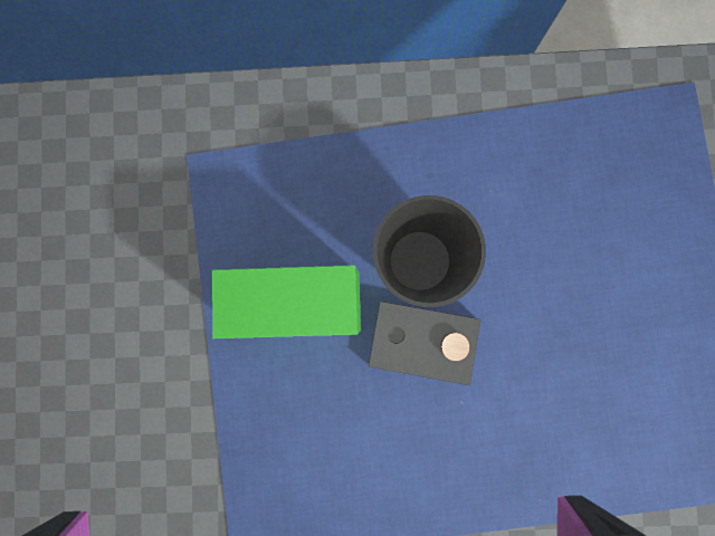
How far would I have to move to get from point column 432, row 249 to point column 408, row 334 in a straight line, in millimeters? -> 76 mm
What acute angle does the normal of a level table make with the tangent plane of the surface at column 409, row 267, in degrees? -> 90°
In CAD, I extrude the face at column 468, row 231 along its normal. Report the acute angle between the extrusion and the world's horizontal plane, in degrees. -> 9°
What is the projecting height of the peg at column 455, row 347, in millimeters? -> 9 mm
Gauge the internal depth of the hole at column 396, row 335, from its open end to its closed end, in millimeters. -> 8 mm
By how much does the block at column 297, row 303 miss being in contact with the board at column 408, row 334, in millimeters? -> 12 mm
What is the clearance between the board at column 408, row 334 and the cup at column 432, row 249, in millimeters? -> 10 mm
